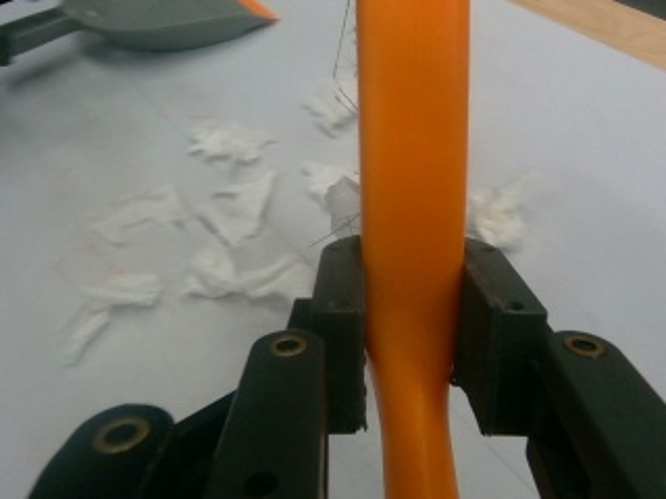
The point at (x=658, y=369) — depth, in cm?
=> 20.1 centimeters
i need the depth for the point at (x=402, y=306)
I need it in cm.
=> 9.1 centimeters
Which one is less deep in the scene, the point at (x=373, y=171) or the point at (x=540, y=46)?
=> the point at (x=373, y=171)
